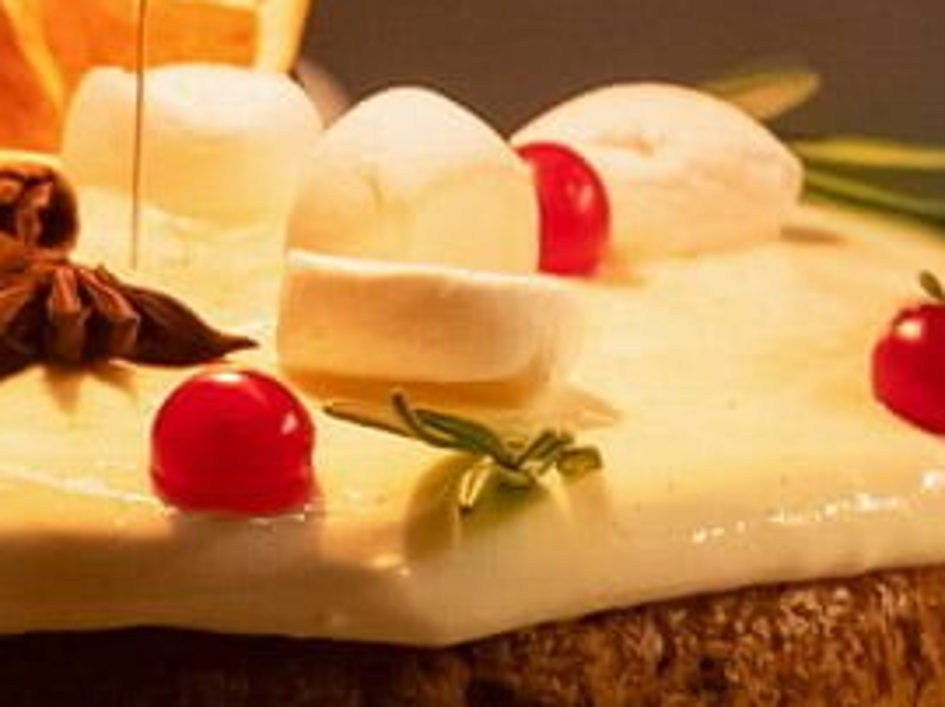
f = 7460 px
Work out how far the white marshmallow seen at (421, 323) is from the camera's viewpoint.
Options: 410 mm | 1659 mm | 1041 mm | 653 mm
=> 653 mm
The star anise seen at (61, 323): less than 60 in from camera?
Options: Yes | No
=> Yes
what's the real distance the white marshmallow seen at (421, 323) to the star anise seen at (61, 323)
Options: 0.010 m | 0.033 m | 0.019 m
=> 0.033 m
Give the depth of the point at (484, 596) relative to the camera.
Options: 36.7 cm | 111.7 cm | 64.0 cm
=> 64.0 cm
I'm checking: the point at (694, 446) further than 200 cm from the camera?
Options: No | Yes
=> No
